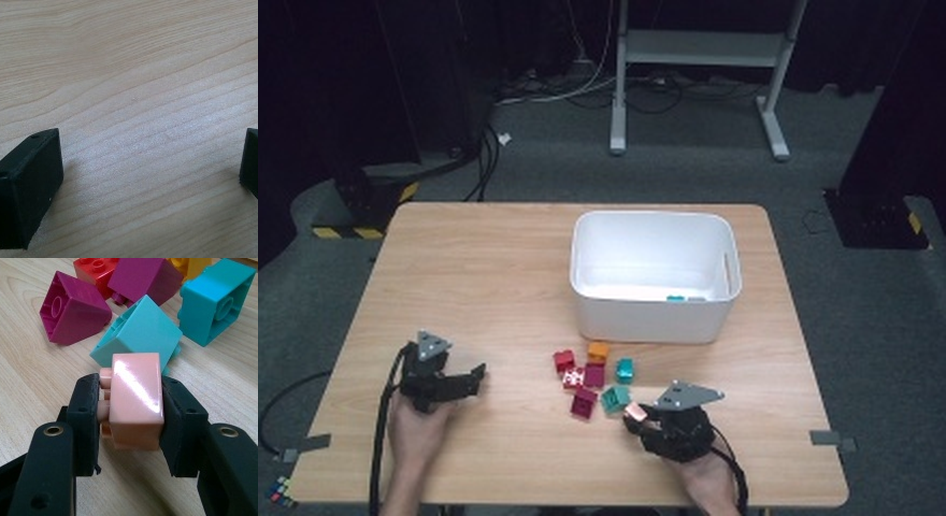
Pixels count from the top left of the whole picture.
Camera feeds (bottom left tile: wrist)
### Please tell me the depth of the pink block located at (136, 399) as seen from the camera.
about 7.9 cm

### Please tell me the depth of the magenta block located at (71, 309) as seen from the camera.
about 12.7 cm

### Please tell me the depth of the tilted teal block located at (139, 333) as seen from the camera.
about 11.0 cm

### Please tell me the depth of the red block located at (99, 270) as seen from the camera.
about 15.4 cm

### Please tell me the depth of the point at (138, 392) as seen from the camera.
about 8.0 cm

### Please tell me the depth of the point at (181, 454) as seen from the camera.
about 7.2 cm

